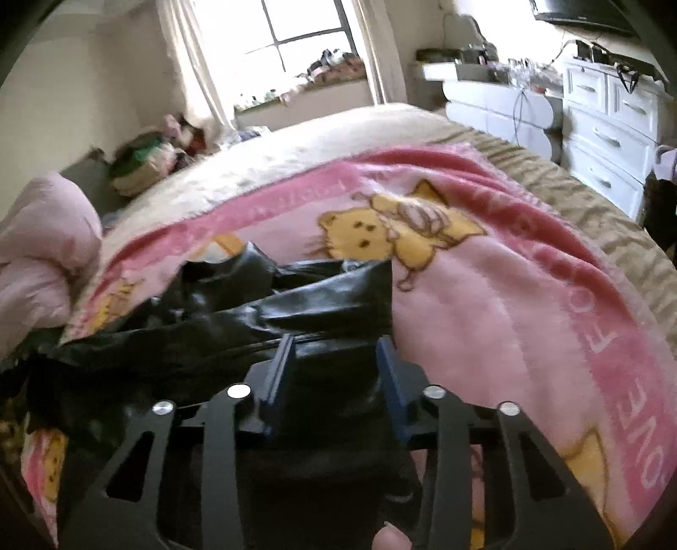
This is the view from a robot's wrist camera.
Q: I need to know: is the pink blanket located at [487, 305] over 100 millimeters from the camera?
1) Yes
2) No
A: 1)
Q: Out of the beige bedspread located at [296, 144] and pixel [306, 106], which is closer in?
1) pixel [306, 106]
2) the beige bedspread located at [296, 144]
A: 2)
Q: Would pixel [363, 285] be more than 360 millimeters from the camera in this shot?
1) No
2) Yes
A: 1)
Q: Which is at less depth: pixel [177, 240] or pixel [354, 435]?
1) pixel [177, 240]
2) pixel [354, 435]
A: 2)
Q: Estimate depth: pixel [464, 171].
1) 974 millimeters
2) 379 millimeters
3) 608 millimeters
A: 2)
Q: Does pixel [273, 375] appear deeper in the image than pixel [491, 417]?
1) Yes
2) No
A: 1)
